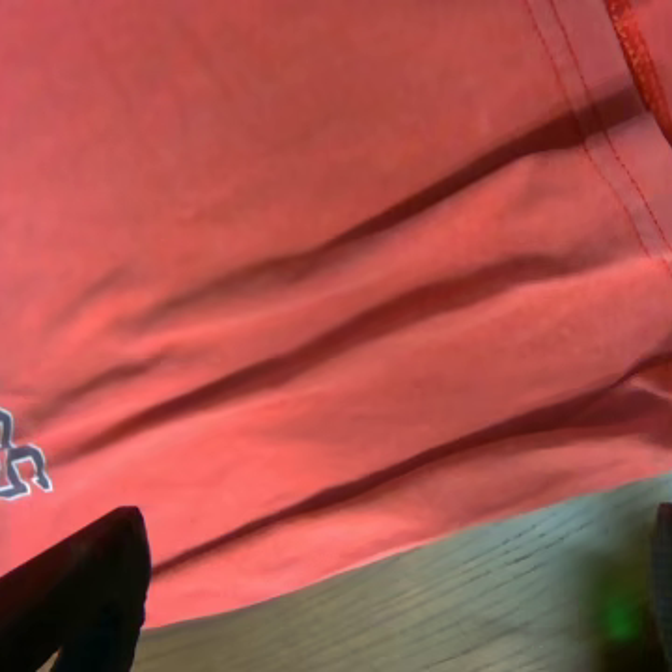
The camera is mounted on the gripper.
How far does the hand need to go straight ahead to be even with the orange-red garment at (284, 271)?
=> Moving straight along its axis, the tool tip reaches the level of the orange-red garment after 15.3 cm.
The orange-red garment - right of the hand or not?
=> no
